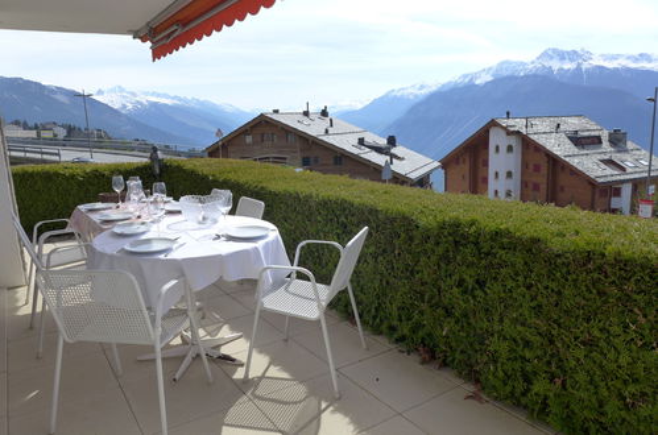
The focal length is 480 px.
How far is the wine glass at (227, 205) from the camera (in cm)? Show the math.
Edges: (227, 189), (224, 218)
Physical size ≈ 20.9 cm
Size in the image = √((227 - 224)² + (218 - 189)²) = 29 px
Depth = focal length × physical size / size in the image = 480 × 20.9 / 29 = 345.9 cm
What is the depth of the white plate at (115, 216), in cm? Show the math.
Edges: (97, 216), (133, 215)
Physical size ≈ 30.5 cm
Size in the image = √((133 - 97)² + (216 - 215)²) = 36 px
Depth = focal length × physical size / size in the image = 480 × 30.5 / 36 = 406.7 cm
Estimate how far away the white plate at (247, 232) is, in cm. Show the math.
Edges: (224, 233), (271, 231)
Physical size ≈ 30.4 cm
Size in the image = √((271 - 224)² + (233 - 231)²) = 47 px
Depth = focal length × physical size / size in the image = 480 × 30.4 / 47 = 310.5 cm
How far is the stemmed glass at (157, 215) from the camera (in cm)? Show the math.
Edges: (158, 193), (155, 231)
Physical size ≈ 29.2 cm
Size in the image = √((158 - 155)² + (231 - 193)²) = 38 px
Depth = focal length × physical size / size in the image = 480 × 29.2 / 38 = 368.8 cm
